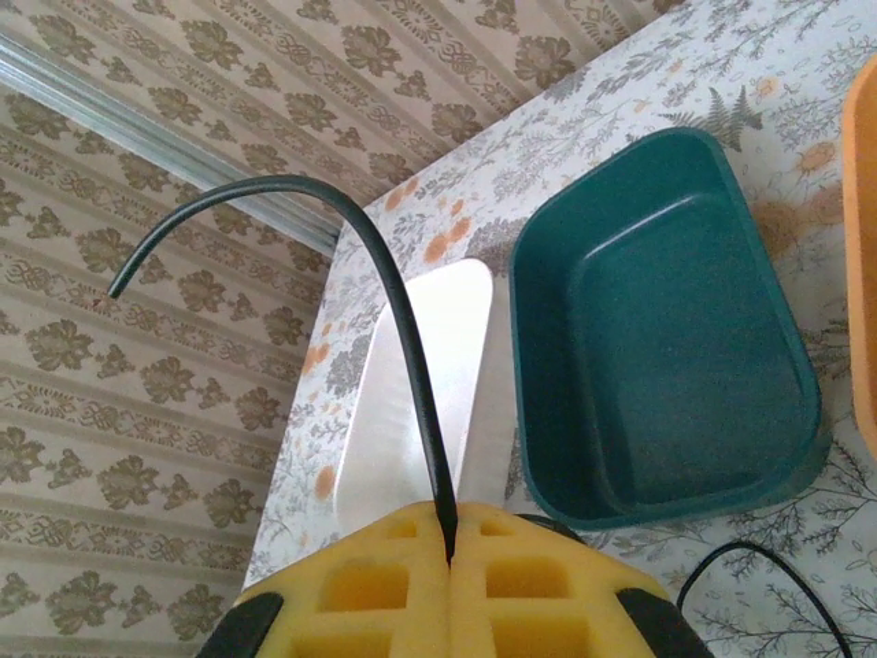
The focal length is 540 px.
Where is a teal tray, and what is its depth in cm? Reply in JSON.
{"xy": [668, 390], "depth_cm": 34.4}
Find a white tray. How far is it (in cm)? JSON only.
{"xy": [461, 311], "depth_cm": 52.5}
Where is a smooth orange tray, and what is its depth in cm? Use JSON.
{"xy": [854, 220], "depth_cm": 24.0}
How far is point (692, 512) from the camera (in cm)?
24.4
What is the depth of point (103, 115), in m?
0.731
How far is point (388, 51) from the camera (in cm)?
60.1
